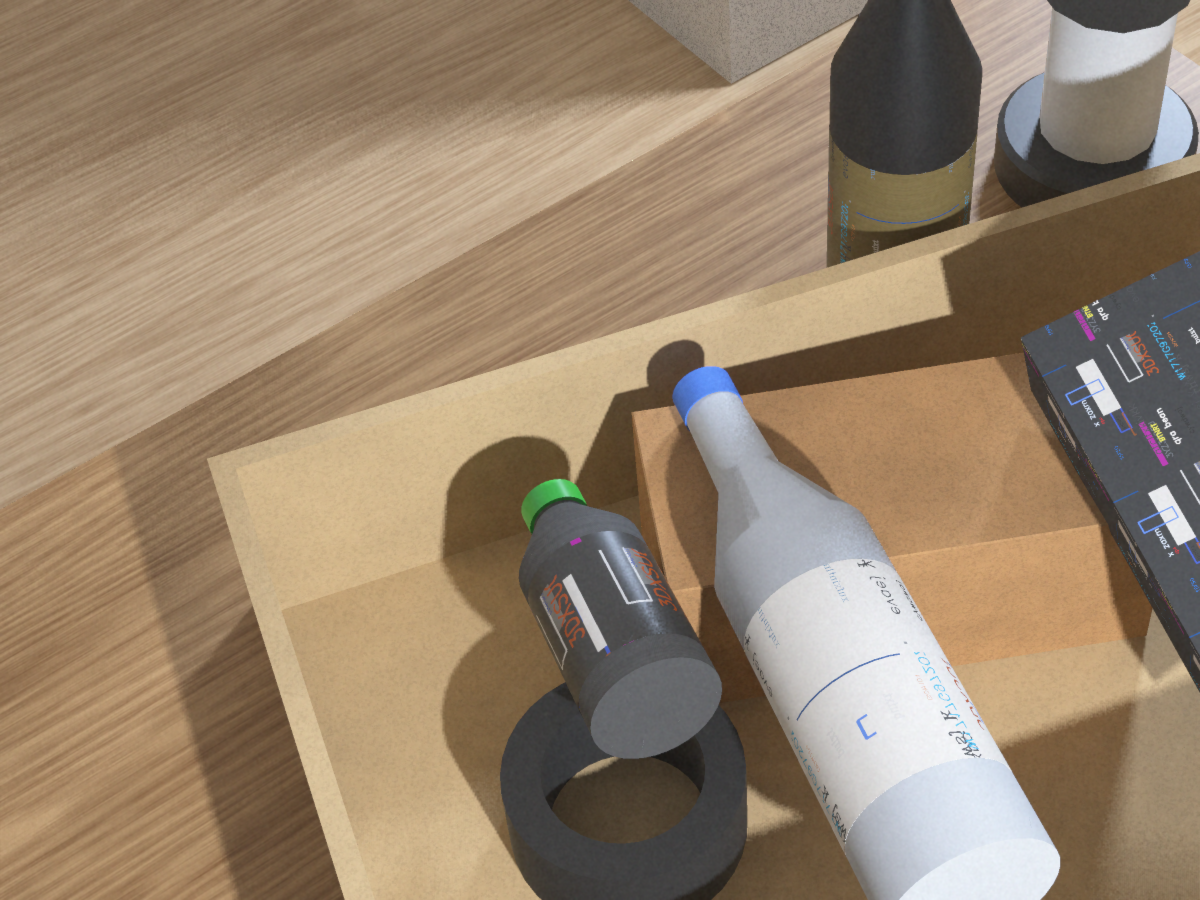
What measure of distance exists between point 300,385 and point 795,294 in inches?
12.13

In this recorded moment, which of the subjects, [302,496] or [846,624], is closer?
[846,624]

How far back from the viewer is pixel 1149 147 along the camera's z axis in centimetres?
126.3

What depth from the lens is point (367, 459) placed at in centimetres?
106.8

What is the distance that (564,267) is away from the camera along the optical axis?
1.281 meters

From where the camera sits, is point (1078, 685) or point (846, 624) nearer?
point (846, 624)

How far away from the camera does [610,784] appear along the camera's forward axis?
105.0cm

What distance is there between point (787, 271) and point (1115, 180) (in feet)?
0.704

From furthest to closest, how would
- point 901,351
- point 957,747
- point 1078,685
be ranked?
point 901,351 > point 1078,685 > point 957,747

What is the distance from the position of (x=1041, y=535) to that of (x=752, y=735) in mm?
173

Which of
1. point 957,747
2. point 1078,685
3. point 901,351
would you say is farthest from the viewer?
point 901,351

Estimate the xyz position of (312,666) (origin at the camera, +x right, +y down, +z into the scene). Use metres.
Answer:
(-0.147, 0.110, 1.107)

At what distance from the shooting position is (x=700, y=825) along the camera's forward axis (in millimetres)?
978

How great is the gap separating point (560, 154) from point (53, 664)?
148.4 cm

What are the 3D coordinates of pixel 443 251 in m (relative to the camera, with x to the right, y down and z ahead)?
(-0.175, -0.222, 2.426)

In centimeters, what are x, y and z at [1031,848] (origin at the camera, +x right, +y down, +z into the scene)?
(16.9, 15.6, 85.0)

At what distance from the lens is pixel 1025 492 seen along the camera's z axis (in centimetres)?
102.2

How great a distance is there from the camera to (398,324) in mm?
1261

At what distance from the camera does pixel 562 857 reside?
972 mm

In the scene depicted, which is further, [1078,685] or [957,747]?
[1078,685]

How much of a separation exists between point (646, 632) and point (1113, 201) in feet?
1.212

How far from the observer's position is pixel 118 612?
1.141 metres

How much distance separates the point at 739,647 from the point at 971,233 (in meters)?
0.249
